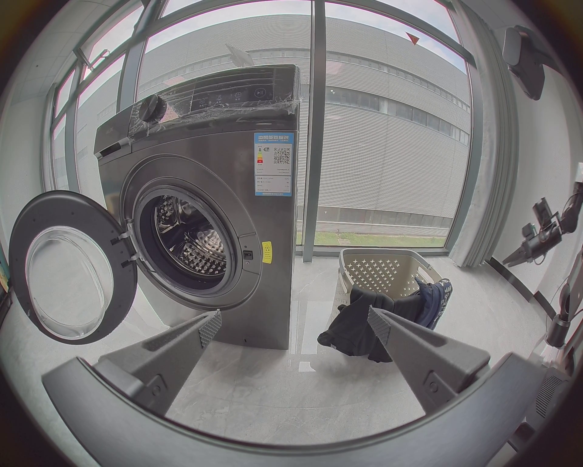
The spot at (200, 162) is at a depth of 256 mm.
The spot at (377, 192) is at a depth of 1044 mm.
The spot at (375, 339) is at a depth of 402 mm.
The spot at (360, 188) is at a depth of 1037 mm.
